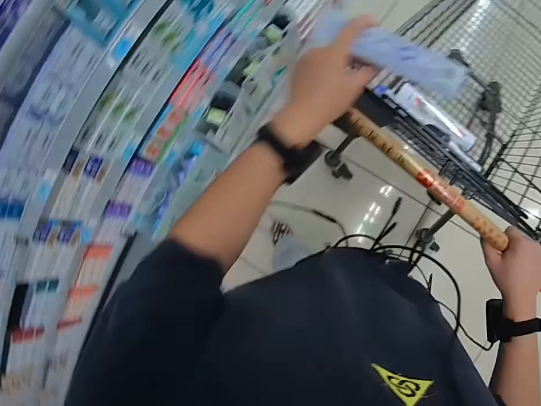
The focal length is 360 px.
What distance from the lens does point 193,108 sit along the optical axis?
1137 millimetres

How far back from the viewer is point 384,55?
382 mm

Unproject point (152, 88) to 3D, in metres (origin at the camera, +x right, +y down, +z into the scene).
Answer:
(-0.323, -0.293, 0.882)

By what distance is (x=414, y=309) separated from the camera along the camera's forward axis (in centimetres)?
48.5

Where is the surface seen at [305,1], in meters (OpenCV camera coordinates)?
(0.107, -0.764, 1.202)

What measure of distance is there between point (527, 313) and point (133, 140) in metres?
0.975

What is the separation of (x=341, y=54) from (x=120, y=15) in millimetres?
524

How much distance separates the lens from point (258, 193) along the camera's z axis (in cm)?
39.4

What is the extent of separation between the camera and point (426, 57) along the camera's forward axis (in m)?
0.364

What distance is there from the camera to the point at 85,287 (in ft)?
3.578

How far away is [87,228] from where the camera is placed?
37.10 inches

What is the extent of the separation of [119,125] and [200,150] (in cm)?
38.2

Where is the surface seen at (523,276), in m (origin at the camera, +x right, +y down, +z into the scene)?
(0.350, 0.113, 0.405)

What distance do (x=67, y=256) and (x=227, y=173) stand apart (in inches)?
29.72

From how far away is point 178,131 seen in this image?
114.4cm

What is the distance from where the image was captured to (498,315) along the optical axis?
1.447 ft
